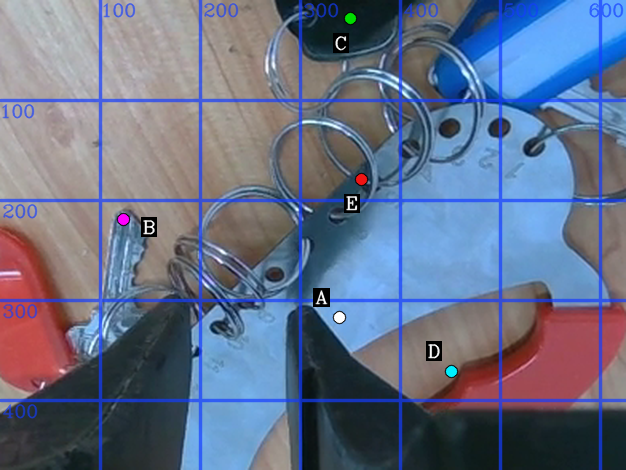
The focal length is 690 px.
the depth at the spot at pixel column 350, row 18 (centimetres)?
13 cm
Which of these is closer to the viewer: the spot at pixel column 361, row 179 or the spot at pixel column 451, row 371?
The spot at pixel column 361, row 179
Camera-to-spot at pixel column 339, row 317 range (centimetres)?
16 cm
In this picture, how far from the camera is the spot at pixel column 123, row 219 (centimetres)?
15 cm
